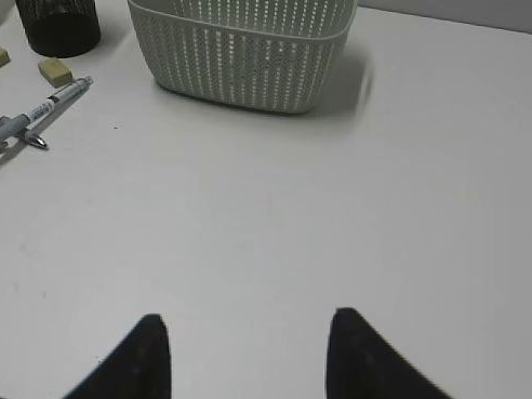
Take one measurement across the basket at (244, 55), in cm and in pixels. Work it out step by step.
Real size ≈ 18.7 cm
Opposite edges: (144, 57), (338, 57)
Size in pixels = 338 − 144 = 194 px
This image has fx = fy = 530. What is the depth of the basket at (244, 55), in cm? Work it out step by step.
Depth = focal length × real size / size in pixels = 530 × 18.7 / 194 = 51.1 cm
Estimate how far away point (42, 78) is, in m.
0.551
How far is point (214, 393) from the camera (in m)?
0.351
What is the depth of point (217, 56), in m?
0.484
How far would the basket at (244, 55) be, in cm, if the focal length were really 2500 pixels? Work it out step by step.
Depth = focal length × real size / size in pixels = 2500 × 18.7 / 194 = 241.0 cm
